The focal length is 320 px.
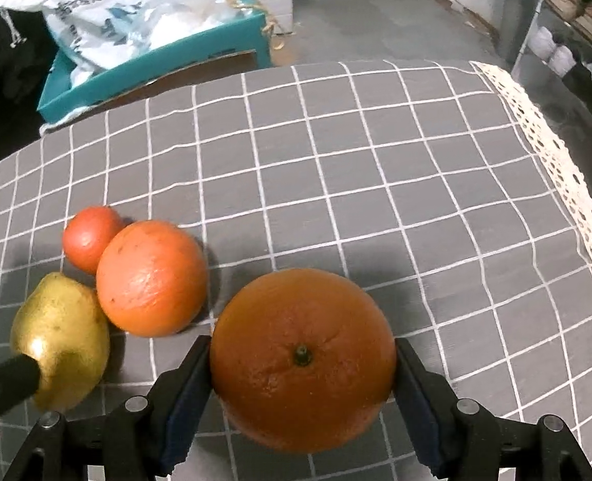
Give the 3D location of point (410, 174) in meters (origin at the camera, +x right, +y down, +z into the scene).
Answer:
(0.077, -0.046, 0.203)

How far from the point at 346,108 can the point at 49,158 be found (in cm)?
26.7

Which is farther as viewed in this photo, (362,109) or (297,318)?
(362,109)

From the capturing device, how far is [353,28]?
991mm

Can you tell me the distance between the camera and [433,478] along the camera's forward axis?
12.0 cm

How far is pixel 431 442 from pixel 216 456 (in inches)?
4.93

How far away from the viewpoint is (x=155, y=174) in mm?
217

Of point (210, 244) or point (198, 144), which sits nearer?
point (210, 244)

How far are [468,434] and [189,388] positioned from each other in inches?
3.02

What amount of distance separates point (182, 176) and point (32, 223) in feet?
0.502

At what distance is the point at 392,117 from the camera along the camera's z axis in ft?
0.713

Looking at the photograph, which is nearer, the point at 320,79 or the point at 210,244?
the point at 210,244

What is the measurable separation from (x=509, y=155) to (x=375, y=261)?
0.137 m

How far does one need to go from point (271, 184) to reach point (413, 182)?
0.313 ft

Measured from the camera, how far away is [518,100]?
0.671 ft

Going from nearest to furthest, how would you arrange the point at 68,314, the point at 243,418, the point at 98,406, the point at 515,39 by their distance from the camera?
the point at 243,418, the point at 68,314, the point at 98,406, the point at 515,39

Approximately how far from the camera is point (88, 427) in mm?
62

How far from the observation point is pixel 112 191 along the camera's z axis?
0.215 m

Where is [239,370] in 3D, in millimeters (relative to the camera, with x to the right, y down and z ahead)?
(-17, 38, 87)

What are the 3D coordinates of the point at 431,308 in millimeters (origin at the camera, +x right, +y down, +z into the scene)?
(76, 37, 164)

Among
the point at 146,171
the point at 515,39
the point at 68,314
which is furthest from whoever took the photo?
the point at 515,39

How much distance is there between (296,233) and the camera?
195 millimetres

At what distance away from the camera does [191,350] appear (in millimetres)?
99
